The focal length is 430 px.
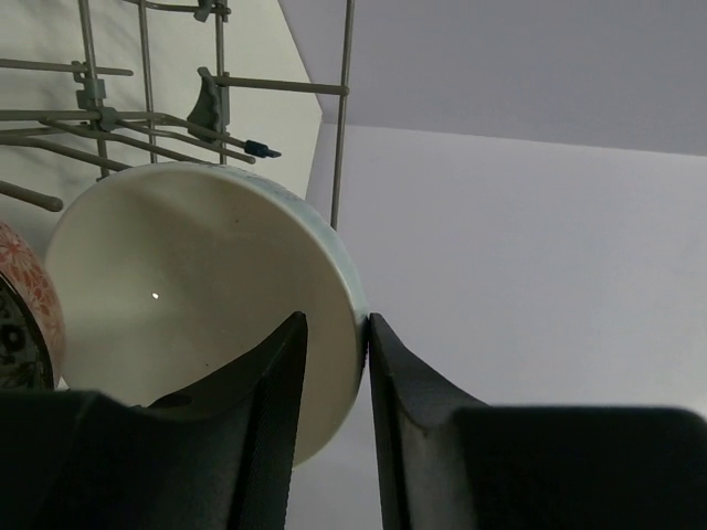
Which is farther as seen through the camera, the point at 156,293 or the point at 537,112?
the point at 537,112

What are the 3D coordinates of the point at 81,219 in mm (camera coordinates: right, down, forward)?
(-92, -17, 146)

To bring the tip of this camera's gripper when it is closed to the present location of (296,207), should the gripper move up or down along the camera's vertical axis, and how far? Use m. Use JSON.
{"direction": "up", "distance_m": 0.039}

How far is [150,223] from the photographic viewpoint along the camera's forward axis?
159 mm

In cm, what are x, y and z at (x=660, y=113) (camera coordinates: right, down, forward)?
(43.6, -21.9, 60.5)

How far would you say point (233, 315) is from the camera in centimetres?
19.0

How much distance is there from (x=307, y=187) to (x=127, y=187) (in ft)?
2.12

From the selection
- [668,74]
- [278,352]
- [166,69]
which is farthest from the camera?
[668,74]

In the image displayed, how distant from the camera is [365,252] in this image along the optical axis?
743 mm

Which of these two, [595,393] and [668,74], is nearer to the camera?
[668,74]

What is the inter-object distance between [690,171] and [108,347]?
33.40 inches

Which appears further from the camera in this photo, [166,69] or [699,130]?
[699,130]

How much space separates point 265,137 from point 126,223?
0.41 m

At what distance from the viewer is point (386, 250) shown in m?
0.74

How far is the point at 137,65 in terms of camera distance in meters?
0.30

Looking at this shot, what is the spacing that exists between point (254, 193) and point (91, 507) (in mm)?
121

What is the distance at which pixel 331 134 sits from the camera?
2.597 ft

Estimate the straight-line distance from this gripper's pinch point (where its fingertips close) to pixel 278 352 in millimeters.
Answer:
49

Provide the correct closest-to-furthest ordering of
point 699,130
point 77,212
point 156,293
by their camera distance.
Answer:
point 77,212 < point 156,293 < point 699,130

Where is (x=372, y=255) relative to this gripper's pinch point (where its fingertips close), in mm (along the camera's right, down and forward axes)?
(41, -38, 591)

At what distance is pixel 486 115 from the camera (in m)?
0.68

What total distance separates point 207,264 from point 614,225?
71.0 cm

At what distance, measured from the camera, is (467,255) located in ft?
2.36

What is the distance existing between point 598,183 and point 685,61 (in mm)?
229

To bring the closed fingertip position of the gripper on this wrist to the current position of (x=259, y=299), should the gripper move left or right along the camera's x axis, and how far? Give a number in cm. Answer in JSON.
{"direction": "left", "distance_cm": 3.4}

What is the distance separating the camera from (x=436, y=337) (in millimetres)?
702

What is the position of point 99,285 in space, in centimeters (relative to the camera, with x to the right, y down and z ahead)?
(-9.7, 0.7, 16.4)
